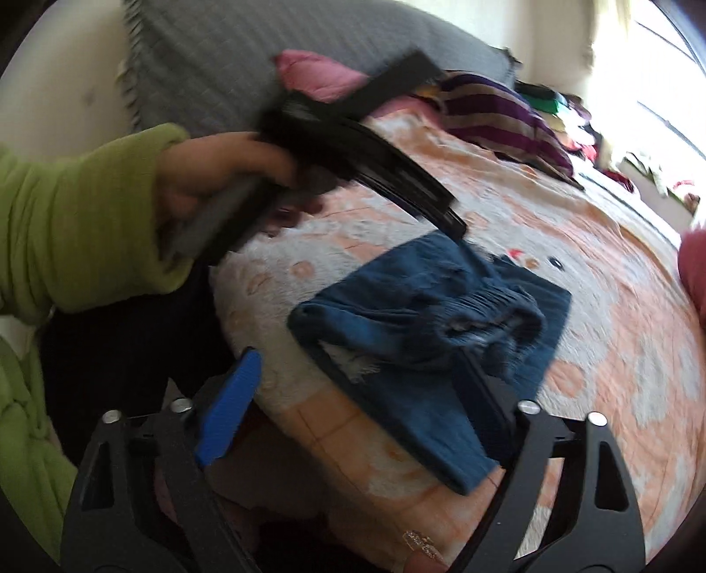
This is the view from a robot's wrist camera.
Which is the far one, the point at (279, 370) or the point at (416, 98)?
A: the point at (416, 98) B: the point at (279, 370)
Answer: A
If I'm looking through this camera, how far away is the point at (217, 132)?
A: 0.545 m B: 0.260 m
Answer: A
I'm trying to tell which is farther from the camera, the point at (509, 160) or the point at (577, 329).
A: the point at (509, 160) B: the point at (577, 329)
Answer: A
Say how far the point at (279, 370) is from the point at (509, 160).
A: 0.199 m B: 0.413 m C: 0.096 m D: 0.856 m
Answer: D
Between the point at (274, 379) and the point at (217, 132), what's the distance?
A: 0.167 m B: 0.323 m C: 0.627 m D: 0.086 m
Answer: C
Report the depth value at the point at (310, 452).
A: 0.281 m B: 0.692 m C: 0.441 m D: 0.179 m
Answer: D
How far away does the point at (274, 379) sit from the point where this was shot?
A: 0.351 m B: 0.131 m C: 0.214 m
Answer: C
